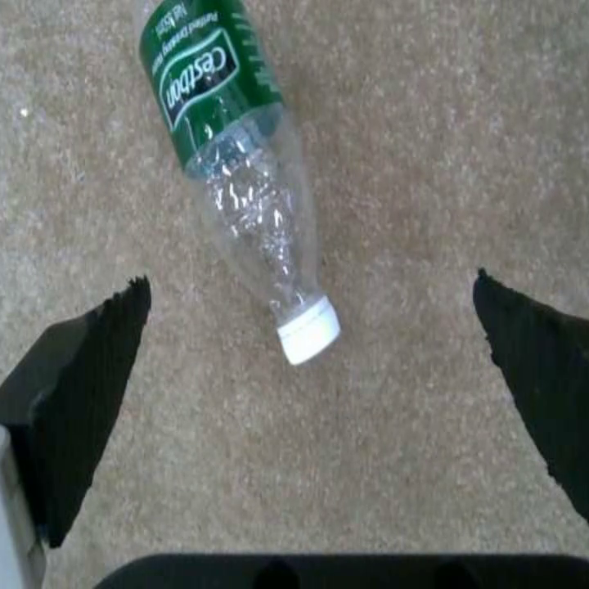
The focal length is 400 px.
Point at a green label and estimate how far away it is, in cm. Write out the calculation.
Pixel: (211, 78)
Opposite edges: (154, 92), (261, 49)
Size in the image = sqrt((261 - 154)^2 + (92 - 49)^2) = 115 px
Real size: about 5.8 cm
Depth = focal length * real size / size in the image = 400 * 5.8 / 115 = 20.2 cm
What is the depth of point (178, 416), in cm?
26.2
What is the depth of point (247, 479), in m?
0.258
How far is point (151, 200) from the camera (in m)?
0.262
